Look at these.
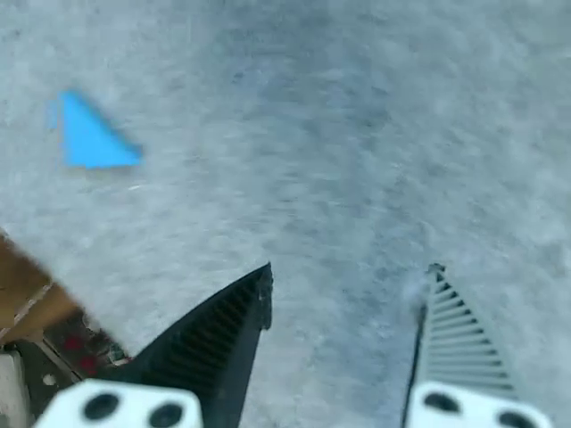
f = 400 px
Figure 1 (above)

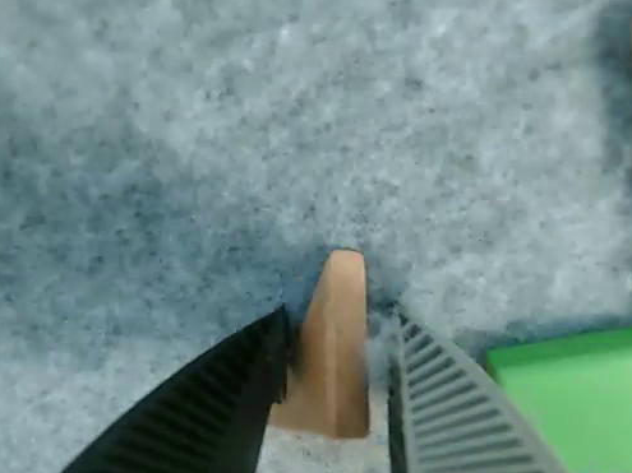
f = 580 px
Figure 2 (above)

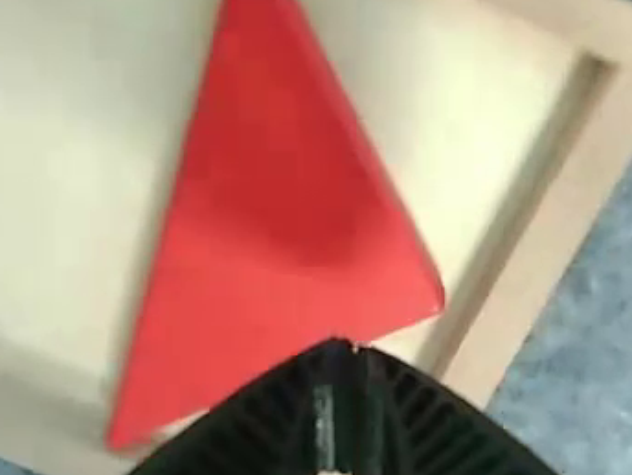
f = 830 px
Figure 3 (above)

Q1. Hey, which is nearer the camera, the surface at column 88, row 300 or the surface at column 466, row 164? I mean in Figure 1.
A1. The surface at column 466, row 164.

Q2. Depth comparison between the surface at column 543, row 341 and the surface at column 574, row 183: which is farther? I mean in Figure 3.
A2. The surface at column 543, row 341.

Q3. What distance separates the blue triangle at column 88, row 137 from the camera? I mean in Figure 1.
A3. 19.0 cm.

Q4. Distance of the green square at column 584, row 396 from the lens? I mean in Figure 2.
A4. 12.0 cm.

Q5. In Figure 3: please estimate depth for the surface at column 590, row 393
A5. 15.2 cm.

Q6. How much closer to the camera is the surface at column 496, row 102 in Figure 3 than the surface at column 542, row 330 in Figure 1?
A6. 3.6 cm.

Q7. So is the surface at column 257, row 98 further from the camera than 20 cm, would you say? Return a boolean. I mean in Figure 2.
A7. False

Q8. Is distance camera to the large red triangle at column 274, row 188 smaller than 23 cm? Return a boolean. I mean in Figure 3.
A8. True

